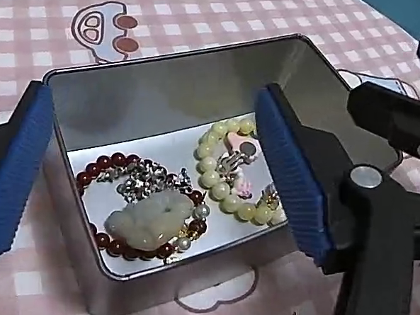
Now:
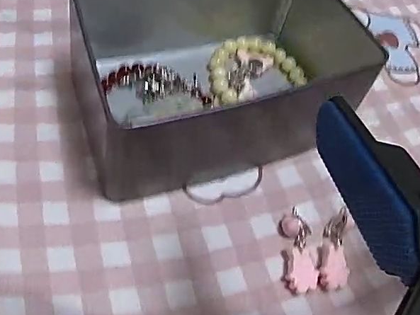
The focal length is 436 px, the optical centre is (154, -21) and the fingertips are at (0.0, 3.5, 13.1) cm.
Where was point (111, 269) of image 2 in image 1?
out of view
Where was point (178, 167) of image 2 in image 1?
[168, 278]
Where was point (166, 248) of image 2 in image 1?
out of view
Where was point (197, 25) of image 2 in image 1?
[183, 104]
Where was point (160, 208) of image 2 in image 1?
out of view
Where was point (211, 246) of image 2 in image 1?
out of view
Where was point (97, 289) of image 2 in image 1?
out of view
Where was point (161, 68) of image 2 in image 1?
[146, 161]
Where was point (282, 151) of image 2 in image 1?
[279, 250]
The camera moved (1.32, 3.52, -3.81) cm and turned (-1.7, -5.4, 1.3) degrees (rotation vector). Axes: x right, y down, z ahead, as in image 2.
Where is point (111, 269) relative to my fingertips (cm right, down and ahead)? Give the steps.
Match in image 1: out of view, so can't triangulate
Estimated depth ≈ 16.0 cm
Right of the camera ≈ -1.9 cm
Down from the camera ≈ 12.7 cm
From the fingertips = (right, down, depth) − fingertips = (-1.9, 12.7, 16.0) − (0.0, 3.5, 13.1) = (-1.9, 9.2, 2.9) cm
If I closed now, would that point be between the fingertips? no
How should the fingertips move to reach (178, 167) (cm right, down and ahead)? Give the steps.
Match in image 1: (168, 278)
Lens distortion: too large to triangulate
Estimated depth ≈ 18.1 cm
Right of the camera ≈ 1.1 cm
Down from the camera ≈ 8.3 cm
From the fingertips = (right, down, depth) − fingertips = (1.1, 8.3, 18.1) − (0.0, 3.5, 13.1) = (1.1, 4.8, 5.0) cm
If I closed now, would that point be between the fingertips? no
